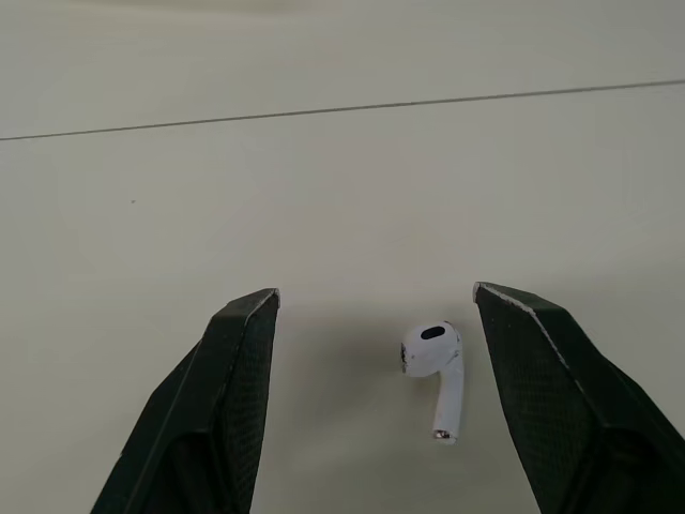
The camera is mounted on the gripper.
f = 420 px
Input: The spot at (170, 394) further away than the spot at (349, 330)? Reply YES or NO.
Output: NO
Input: For this photo, is the spot at (145, 412) or the spot at (385, 337) closer to the camera?
Output: the spot at (145, 412)
Input: The spot at (385, 337) is how far from the spot at (145, 412), in meters?
Output: 0.074 m
Input: Find the real distance, not the image one, between the spot at (521, 312) and the spot at (170, 394). Measure in meters.
Output: 0.064 m
Input: What's the camera's distance to the spot at (503, 305), in meters?
Output: 0.090 m
Input: distance camera the spot at (521, 312)
Measure in meters.
Output: 0.080 m
